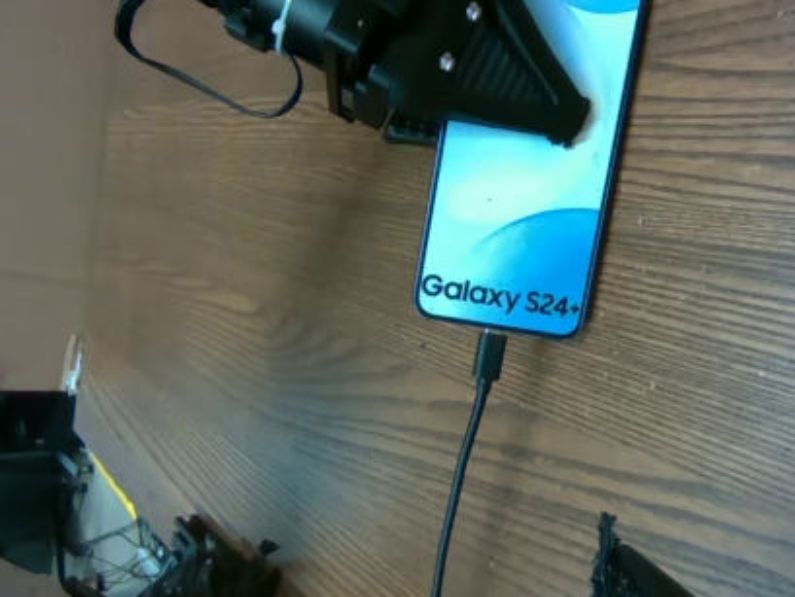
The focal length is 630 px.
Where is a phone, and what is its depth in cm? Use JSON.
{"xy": [519, 212], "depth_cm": 28.7}
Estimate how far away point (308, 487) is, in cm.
43.9
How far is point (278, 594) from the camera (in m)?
0.461
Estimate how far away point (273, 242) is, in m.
0.489
